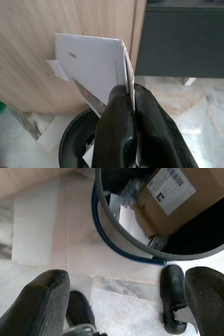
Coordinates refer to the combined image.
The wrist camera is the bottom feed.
d_depth(the surface at x=47, y=229, the crumpled brown cardboard box near x=192, y=178): 17.9 cm
Euclidean distance the crumpled brown cardboard box near x=192, y=178 to the surface at x=201, y=274: 41.6 cm
depth at the surface at x=187, y=208: 49.2 cm
